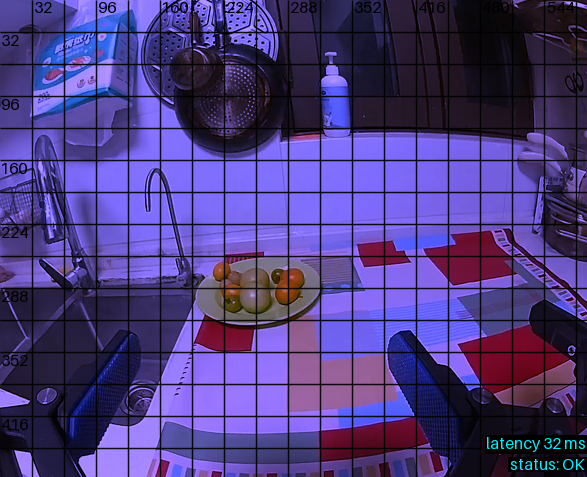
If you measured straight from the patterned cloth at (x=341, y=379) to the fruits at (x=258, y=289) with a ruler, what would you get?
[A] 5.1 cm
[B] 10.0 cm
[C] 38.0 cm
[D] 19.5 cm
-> D
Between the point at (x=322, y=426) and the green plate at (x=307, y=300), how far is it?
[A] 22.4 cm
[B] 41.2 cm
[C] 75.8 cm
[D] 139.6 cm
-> A
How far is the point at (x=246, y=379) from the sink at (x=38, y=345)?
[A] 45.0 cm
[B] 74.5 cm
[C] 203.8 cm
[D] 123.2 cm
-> A
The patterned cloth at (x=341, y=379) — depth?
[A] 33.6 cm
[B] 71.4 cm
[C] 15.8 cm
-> A
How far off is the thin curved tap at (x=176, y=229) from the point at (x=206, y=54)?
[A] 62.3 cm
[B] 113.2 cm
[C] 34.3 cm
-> C
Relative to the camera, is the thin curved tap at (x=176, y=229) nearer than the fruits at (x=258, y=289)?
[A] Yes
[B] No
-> B
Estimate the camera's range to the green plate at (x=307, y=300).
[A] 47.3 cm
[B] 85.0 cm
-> A
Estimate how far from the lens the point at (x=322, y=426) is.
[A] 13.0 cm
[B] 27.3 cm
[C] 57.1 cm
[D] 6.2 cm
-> B
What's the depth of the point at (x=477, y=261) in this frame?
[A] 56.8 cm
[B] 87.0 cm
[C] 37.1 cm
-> A
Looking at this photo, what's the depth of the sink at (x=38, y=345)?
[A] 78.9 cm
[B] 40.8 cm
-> B
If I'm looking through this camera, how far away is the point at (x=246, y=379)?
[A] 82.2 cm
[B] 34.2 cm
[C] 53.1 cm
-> B
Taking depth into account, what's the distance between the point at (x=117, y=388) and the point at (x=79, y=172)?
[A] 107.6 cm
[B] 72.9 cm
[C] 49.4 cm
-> B
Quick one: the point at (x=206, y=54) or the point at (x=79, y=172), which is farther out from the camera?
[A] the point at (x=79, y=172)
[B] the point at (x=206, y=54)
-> A
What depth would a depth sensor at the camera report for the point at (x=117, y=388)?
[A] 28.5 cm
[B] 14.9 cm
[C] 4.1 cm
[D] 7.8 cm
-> D
